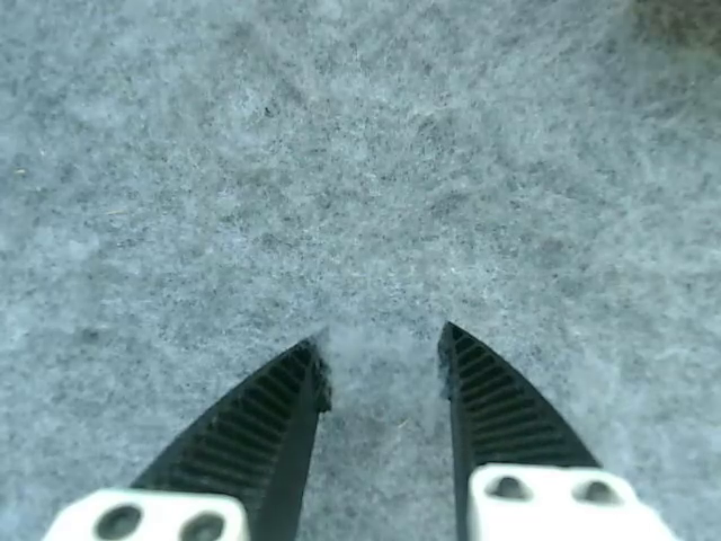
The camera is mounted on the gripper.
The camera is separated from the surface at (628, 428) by 127 mm.
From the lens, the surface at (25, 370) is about 136 mm away.
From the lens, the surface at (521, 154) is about 131 mm away.
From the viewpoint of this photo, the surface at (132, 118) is 137 mm away.
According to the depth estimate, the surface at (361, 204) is 133 mm from the camera.
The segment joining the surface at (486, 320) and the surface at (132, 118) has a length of 108 mm.
